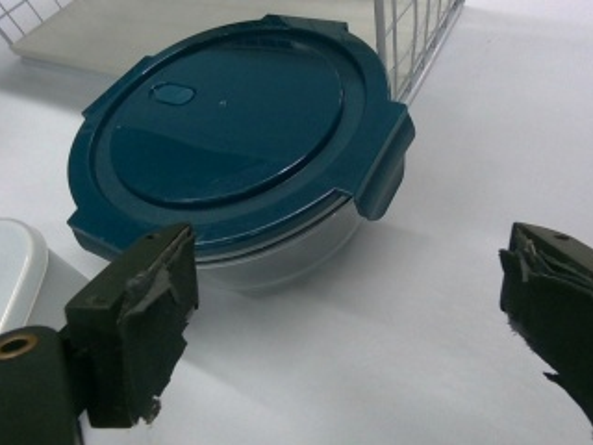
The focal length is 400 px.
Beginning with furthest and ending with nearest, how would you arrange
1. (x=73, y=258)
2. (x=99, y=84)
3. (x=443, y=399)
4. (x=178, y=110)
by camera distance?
1. (x=99, y=84)
2. (x=73, y=258)
3. (x=178, y=110)
4. (x=443, y=399)

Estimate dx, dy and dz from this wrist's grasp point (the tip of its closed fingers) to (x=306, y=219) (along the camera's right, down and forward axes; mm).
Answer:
(-10, -7, 35)

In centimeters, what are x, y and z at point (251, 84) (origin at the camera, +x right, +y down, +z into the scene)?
(-2.1, -6.5, 19.1)

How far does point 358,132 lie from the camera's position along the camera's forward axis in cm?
16.0

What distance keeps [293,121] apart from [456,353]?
0.121m

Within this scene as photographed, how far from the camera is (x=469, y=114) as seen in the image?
243 mm

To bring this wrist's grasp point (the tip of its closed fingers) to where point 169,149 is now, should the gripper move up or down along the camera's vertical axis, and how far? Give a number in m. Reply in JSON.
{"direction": "up", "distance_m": 0.038}

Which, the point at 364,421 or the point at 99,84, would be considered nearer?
the point at 364,421

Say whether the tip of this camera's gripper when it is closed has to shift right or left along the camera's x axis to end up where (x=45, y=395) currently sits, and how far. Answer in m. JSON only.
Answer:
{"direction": "left", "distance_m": 0.047}

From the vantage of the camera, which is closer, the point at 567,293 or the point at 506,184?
the point at 567,293

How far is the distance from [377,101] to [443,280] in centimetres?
8.9

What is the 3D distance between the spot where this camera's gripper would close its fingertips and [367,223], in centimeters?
10.7

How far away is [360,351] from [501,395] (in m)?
0.059

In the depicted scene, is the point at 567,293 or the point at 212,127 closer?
the point at 567,293

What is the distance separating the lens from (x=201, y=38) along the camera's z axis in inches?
8.64

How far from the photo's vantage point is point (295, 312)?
196 mm

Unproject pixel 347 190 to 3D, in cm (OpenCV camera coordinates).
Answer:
(1.8, -1.2, 14.4)

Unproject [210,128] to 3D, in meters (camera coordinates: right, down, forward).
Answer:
(-0.038, -0.041, 0.180)

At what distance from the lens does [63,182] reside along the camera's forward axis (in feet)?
0.959

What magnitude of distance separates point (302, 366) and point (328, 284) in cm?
4.1

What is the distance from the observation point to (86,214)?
16.8 centimetres

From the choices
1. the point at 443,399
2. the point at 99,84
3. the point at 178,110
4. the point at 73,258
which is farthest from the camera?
the point at 99,84

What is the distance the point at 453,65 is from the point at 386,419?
9.03 inches

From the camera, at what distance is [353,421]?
6.43 inches

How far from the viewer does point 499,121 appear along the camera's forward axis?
23.5cm

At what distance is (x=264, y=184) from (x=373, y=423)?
10.5 centimetres

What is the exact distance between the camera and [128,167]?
17.8 centimetres
